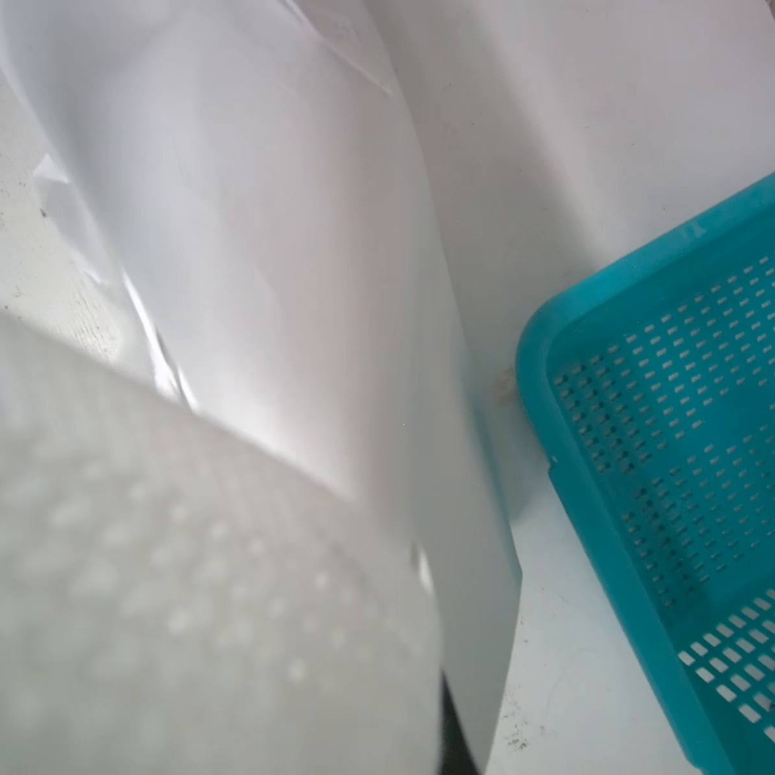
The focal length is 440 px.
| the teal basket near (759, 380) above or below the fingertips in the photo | above |
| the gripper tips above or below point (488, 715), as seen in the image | above |
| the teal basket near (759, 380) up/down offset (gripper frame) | down by 5.2 cm |
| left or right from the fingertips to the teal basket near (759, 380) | right |
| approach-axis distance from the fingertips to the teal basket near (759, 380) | 22.6 cm |
